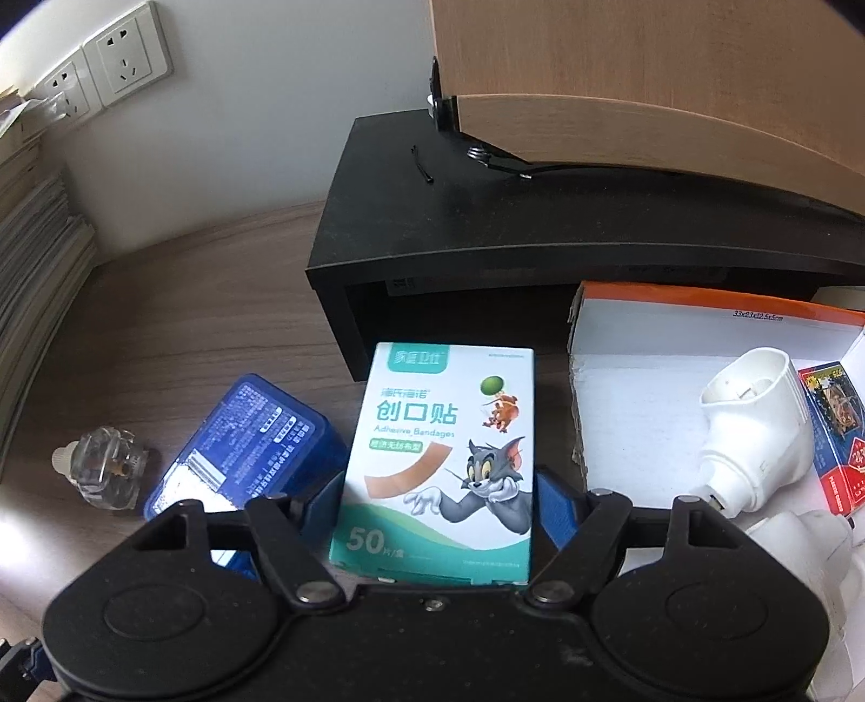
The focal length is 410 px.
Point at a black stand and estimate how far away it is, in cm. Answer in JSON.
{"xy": [540, 227], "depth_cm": 15.2}
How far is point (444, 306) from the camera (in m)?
0.23
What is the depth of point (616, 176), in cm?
17.5
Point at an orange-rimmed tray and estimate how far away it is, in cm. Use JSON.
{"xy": [648, 303], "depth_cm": 16.8}
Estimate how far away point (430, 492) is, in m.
0.14
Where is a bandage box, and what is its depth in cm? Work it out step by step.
Position in the image: (440, 459)
Endpoints: (349, 459), (532, 467)
Size in pixels = √((532 - 349)² + (467 - 459)²) = 183 px
True size ≈ 6.8 cm
Distance from the camera = focal length × true size / size in pixels = 410 × 6.8 / 183 = 15.2 cm
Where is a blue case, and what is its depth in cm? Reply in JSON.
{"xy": [254, 438], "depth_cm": 15.5}
